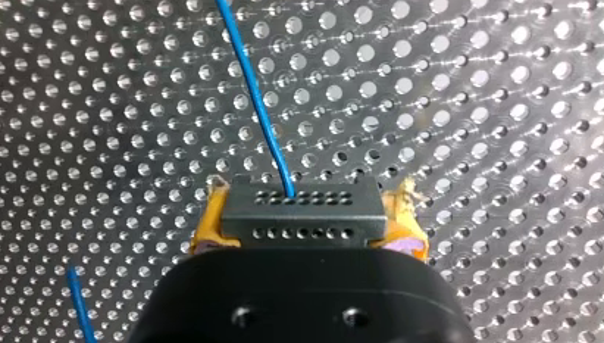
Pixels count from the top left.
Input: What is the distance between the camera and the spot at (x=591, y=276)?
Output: ~0.254 m.
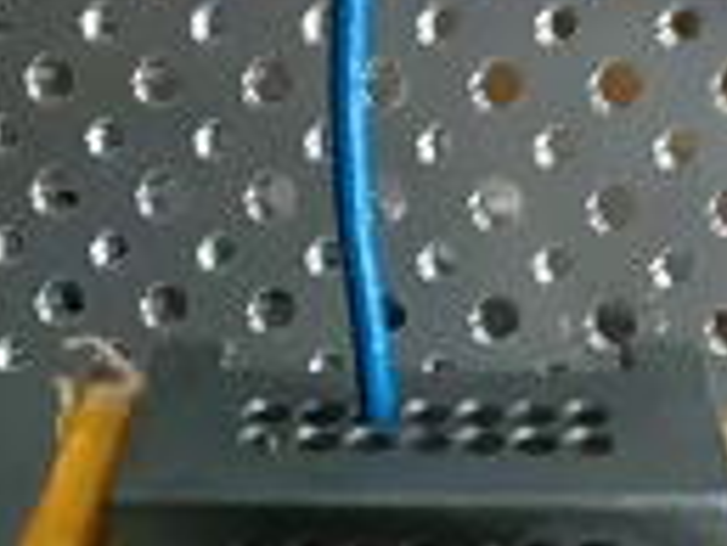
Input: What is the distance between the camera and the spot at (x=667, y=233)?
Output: ~0.283 m.
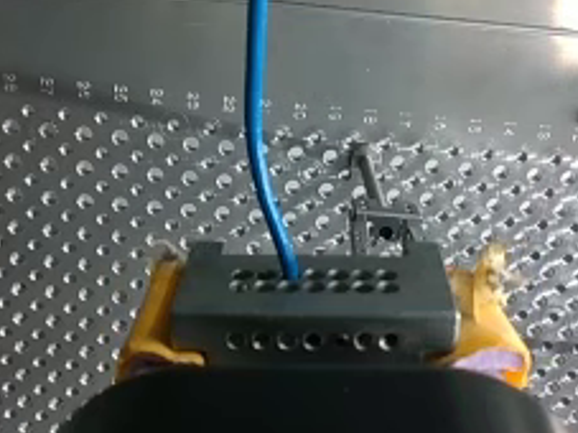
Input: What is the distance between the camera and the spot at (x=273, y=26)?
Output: ~0.444 m.
